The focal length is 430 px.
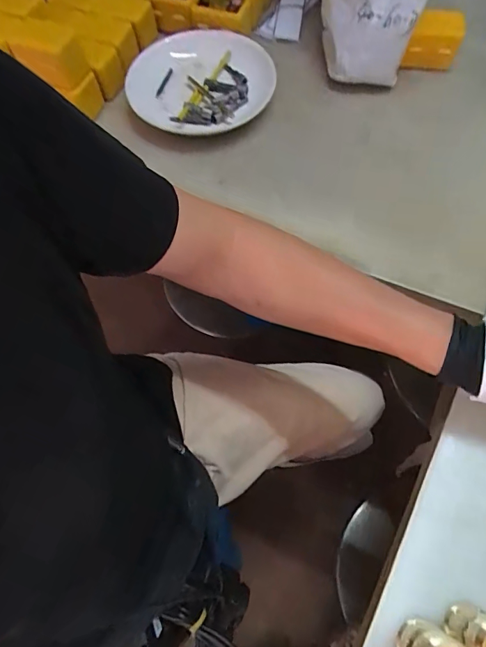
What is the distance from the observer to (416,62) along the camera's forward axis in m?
0.619

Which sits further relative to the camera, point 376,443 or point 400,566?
point 376,443

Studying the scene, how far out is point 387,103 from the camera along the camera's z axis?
23.51 inches

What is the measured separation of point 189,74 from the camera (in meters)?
0.604

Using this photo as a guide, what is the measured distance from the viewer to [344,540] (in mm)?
1058

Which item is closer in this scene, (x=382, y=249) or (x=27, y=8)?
(x=382, y=249)

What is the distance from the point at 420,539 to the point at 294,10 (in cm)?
74.6

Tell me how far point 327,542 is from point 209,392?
28.01 inches

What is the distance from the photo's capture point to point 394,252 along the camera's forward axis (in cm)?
48.6

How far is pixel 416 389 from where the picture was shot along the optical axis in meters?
1.066

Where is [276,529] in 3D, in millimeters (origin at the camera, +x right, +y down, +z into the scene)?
(86, 524, 1089)

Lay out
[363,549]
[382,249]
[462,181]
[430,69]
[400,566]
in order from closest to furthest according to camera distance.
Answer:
[400,566]
[382,249]
[430,69]
[462,181]
[363,549]

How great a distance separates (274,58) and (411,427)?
0.887m

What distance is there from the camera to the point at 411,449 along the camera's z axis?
1.083 meters

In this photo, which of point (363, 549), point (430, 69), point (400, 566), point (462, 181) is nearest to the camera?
point (400, 566)

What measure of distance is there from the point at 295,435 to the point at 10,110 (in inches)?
19.74

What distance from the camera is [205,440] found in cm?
56.3

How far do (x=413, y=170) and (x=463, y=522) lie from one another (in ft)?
1.729

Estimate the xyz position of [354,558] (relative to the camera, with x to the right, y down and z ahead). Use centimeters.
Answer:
(26.9, 57.1, 103.5)

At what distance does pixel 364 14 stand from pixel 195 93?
0.232 meters

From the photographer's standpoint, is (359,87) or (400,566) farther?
(359,87)

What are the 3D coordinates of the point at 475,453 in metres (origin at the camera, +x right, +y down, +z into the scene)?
(0.221, 0.123, 0.406)

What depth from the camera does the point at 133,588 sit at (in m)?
0.392
